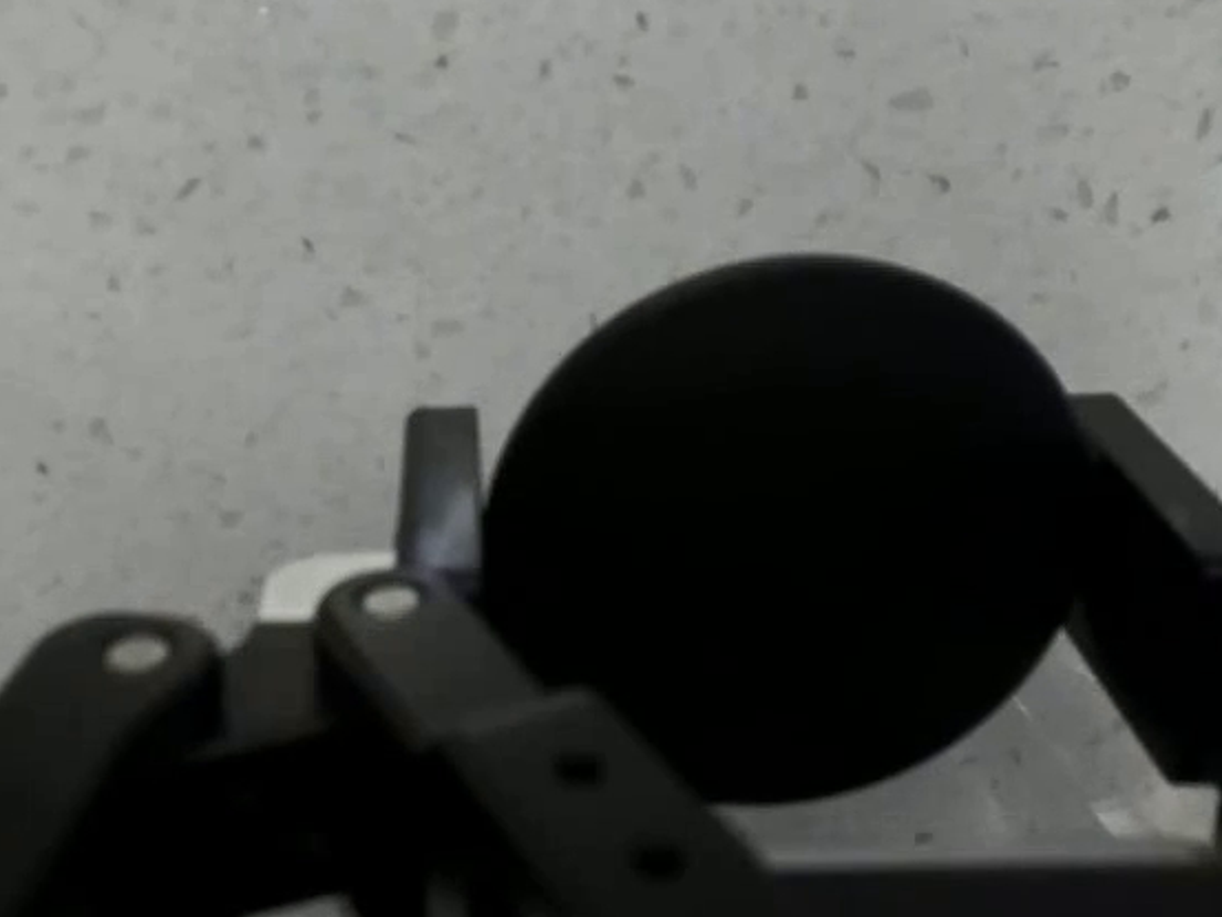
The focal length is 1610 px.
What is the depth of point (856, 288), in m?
0.144
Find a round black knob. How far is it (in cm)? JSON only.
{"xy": [787, 628], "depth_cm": 15.1}
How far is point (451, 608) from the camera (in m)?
0.121
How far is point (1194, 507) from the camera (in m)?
0.138
